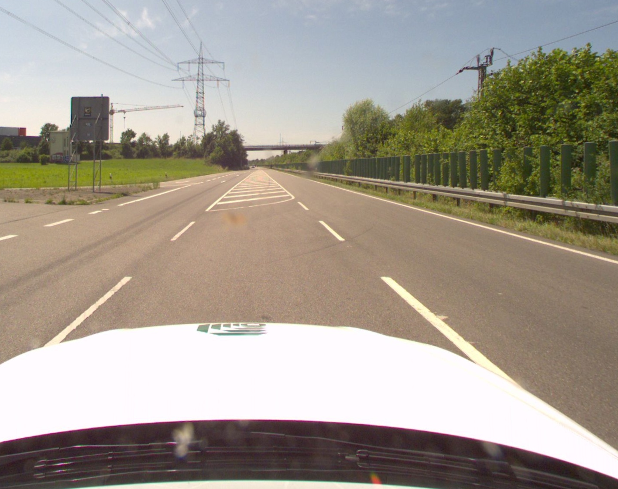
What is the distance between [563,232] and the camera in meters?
9.95

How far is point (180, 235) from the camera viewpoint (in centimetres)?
931

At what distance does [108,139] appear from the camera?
22.0 metres

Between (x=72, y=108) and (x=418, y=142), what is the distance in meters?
20.4

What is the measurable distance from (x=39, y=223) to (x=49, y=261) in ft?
17.0

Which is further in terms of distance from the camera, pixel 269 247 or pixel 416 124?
pixel 416 124

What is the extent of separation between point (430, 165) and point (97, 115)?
17.6m

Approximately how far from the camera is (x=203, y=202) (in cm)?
1729

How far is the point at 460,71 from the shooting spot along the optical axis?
105 feet

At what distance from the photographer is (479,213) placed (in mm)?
12841

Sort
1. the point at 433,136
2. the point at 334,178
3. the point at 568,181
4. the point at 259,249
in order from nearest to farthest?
the point at 259,249 → the point at 568,181 → the point at 433,136 → the point at 334,178

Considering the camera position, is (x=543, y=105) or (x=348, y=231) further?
(x=543, y=105)

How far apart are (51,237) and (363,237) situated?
6772 mm

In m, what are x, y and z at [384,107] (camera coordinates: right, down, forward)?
(6.72, -12.37, 39.28)

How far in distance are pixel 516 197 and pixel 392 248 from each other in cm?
533

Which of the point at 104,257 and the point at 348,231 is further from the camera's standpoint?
the point at 348,231

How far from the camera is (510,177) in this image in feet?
39.8

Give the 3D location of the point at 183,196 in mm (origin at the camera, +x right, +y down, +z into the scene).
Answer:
(-6432, -2300, 20766)

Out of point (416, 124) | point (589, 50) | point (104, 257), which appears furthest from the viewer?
point (416, 124)

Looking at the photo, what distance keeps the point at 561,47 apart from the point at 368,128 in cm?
2185

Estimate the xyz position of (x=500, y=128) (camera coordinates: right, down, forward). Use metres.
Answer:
(6.80, -4.26, 16.61)

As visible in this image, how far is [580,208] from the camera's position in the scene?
9.88 meters

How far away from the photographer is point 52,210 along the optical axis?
13.6 meters
